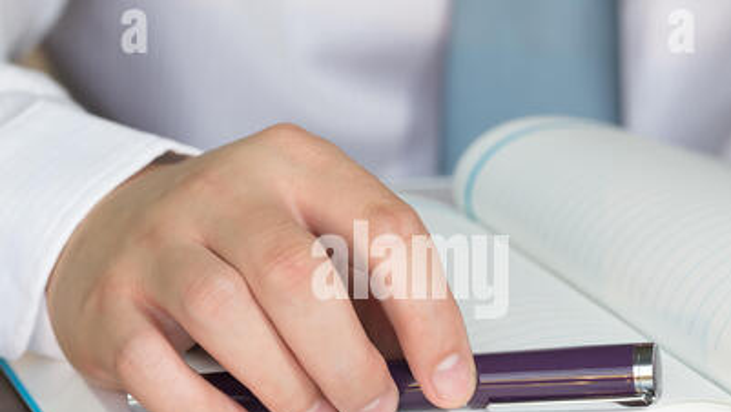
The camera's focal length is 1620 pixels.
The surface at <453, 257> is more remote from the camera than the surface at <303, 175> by 11.1 cm.
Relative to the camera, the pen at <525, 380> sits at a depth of 41.5 cm.
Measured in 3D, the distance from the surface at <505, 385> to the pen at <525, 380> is 0.5 cm.
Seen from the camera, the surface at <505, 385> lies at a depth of 41.4 cm.
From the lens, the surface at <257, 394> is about 40.8 cm away.
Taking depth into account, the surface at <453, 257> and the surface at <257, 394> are 14.5 cm apart.
